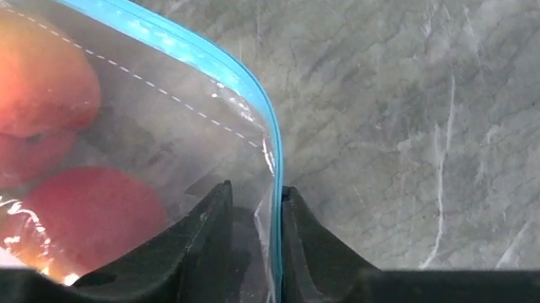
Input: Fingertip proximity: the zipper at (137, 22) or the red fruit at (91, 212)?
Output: red fruit
